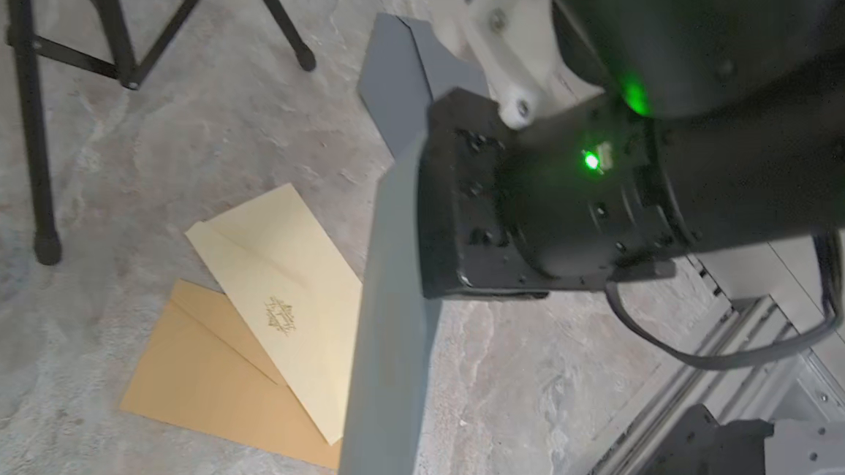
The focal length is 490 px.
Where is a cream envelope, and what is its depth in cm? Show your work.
Location: (269, 252)
Edge pixels: (256, 339), (353, 273)
Size in pixels = sqrt((353 - 256)^2 + (339 - 273)^2) = 117 px
Physical size ≈ 10.3 cm
Distance from the camera = focal length * physical size / size in pixels = 490 * 10.3 / 117 = 43.1 cm
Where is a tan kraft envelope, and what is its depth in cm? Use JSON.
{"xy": [210, 386], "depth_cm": 39.8}
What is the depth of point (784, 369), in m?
0.625
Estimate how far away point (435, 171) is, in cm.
17.4
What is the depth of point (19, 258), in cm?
38.0
